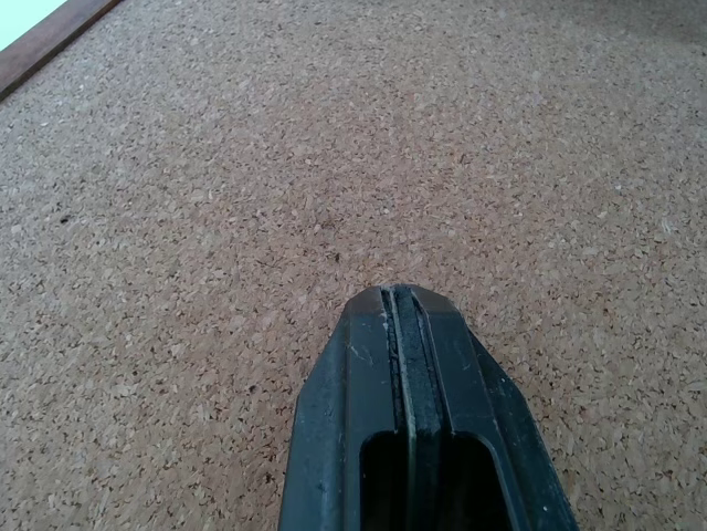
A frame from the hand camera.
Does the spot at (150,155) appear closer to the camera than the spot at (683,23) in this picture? Yes
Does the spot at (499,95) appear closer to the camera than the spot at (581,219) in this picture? No
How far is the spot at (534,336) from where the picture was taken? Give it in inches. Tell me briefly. The depth is 4.1 in.
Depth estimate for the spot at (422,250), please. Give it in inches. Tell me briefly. About 4.6 in from the camera.
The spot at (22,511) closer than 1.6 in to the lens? No
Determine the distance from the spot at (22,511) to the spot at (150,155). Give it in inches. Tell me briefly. Best guess: 3.9 in.
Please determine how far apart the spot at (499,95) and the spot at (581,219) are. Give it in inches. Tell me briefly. roughly 2.1 in
